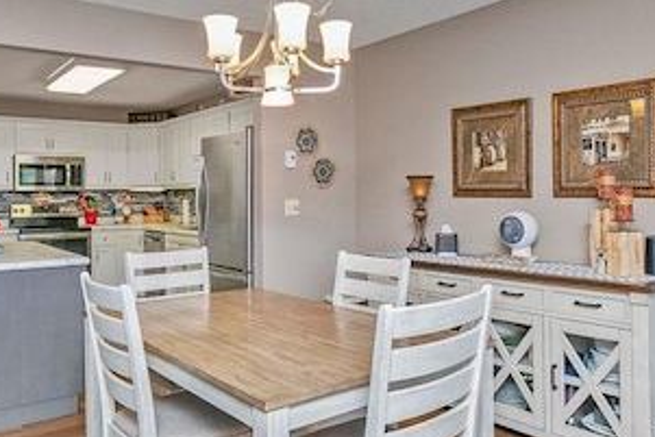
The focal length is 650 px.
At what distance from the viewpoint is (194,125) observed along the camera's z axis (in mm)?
5932

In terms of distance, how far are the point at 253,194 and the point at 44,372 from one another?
68.2 inches

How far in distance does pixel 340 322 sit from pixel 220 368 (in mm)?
687

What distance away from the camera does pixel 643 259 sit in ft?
9.49

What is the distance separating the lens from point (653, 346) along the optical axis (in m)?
2.65

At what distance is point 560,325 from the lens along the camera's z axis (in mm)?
2924

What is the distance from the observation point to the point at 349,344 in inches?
80.2

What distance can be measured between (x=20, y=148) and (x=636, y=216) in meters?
5.58

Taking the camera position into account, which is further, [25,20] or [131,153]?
[131,153]

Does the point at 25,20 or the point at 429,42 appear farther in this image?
the point at 429,42

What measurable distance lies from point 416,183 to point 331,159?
824 mm

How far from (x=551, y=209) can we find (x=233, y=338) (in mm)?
2080

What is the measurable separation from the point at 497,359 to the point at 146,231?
4.47 meters

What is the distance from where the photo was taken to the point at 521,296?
3082 millimetres

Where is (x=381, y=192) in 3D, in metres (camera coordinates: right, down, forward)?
(0.38, -0.17, 4.61)

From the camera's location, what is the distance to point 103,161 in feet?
22.6

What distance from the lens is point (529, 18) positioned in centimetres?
360

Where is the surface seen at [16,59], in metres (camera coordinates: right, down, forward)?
(-2.27, -1.15, 4.79)

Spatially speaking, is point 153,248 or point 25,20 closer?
point 25,20

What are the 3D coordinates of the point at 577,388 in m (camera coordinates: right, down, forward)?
(1.12, 0.77, 2.90)

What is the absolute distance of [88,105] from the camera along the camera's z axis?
7.04 metres

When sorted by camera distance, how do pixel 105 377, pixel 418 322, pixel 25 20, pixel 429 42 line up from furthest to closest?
pixel 429 42
pixel 25 20
pixel 105 377
pixel 418 322

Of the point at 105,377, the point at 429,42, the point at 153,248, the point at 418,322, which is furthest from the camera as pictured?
the point at 153,248
